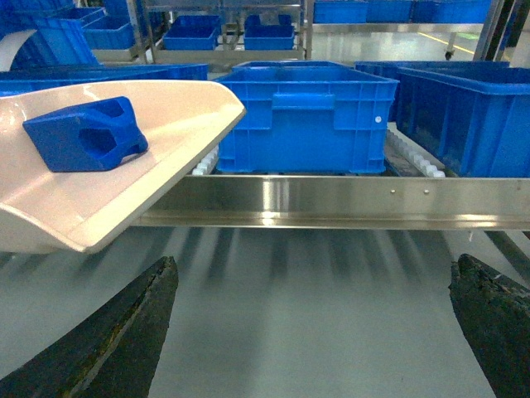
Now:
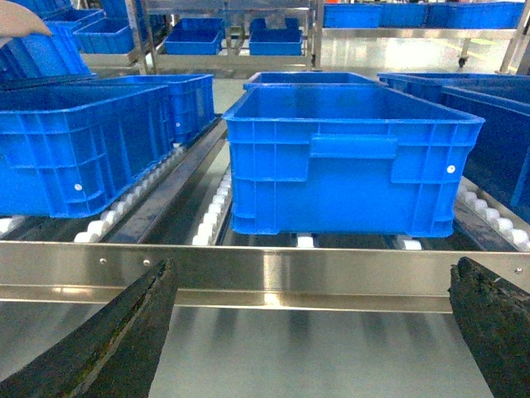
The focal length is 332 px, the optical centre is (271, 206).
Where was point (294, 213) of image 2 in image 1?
[263, 155]
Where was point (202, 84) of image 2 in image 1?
[198, 70]
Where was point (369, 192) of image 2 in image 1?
[319, 138]
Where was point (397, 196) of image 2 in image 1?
[340, 141]
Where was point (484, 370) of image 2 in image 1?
on the gripper
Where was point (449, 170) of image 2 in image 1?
[376, 120]
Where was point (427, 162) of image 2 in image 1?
[359, 113]
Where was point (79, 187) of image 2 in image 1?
hidden
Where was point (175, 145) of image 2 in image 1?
hidden
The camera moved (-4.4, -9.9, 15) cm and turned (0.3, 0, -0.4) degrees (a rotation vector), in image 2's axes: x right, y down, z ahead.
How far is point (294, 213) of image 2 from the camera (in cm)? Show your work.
Same point in image 1: (263, 155)
Lens distortion: small
Corrected for the turn = (263, 155) rotated by (-0.3, 0, 0.4) degrees = (263, 157)
Disparity in y = 157 - 213 = -56 px
Pixels from centre = 157 - 206 = -49 px
Depth = (focal length × move down - pixels from centre × move ahead) / disparity = (332 × (-9.9) - (-49) × 15) / (-56) = (-3286.8 - (-735)) / (-56) = -2551.8 / (-56) = 45.6 cm
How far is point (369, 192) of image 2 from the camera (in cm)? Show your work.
Same point in image 1: (319, 138)
Lens distortion: small
Corrected for the turn = (319, 138) rotated by (-0.3, 0, 0.4) degrees = (319, 140)
Disparity in y = 140 - 192 = -52 px
Pixels from centre = 140 - 206 = -66 px
Depth = (focal length × move down - pixels from centre × move ahead) / disparity = (332 × (-9.9) - (-66) × 15) / (-52) = (-3286.8 - (-990)) / (-52) = -2296.8 / (-52) = 44.2 cm
